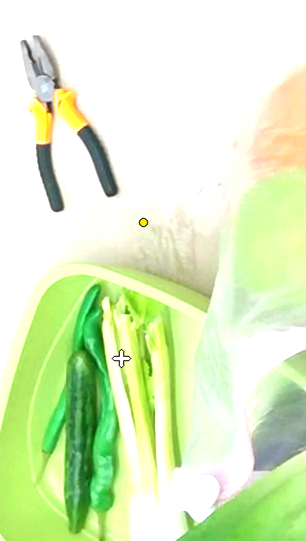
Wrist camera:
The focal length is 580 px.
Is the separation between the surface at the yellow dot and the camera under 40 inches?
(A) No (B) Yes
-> (B) Yes
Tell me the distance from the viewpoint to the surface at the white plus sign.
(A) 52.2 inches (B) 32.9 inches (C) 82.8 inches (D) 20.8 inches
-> (D) 20.8 inches
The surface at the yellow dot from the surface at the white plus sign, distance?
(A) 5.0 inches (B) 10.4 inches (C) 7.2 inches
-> (A) 5.0 inches
